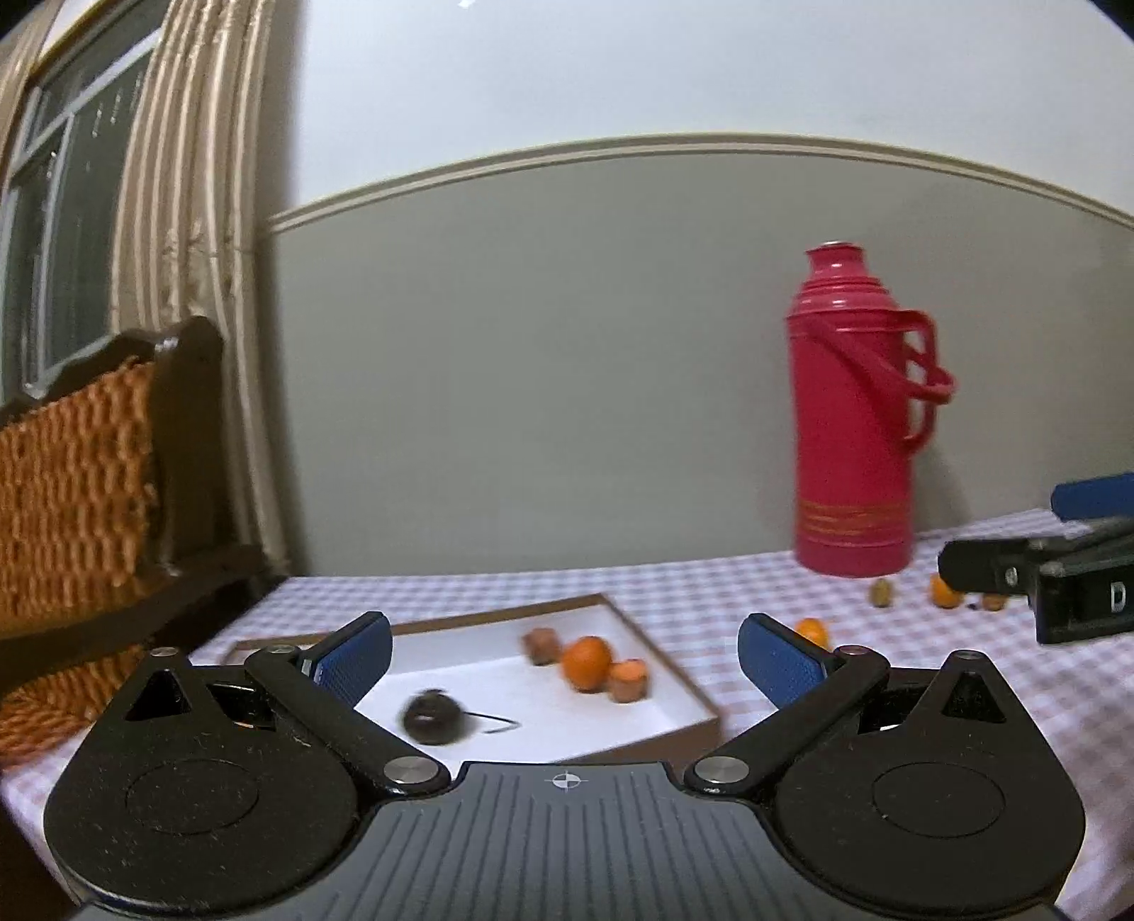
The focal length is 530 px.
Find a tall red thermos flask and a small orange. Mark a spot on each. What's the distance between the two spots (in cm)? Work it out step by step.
Tall red thermos flask: pixel (860, 433), depth ≈ 49.3 cm
Small orange: pixel (588, 657), depth ≈ 36.2 cm
Offset in the image plane ≈ 34.0 cm
Depth offset = 49.3 − 36.2 = 13.1 cm
Distance = √(offset in the image plane² + depth offset²) = √(34.0² + 13.1²) = 36.4 cm
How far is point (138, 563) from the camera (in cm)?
51.0
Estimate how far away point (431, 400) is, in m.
0.687
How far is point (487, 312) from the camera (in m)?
0.660
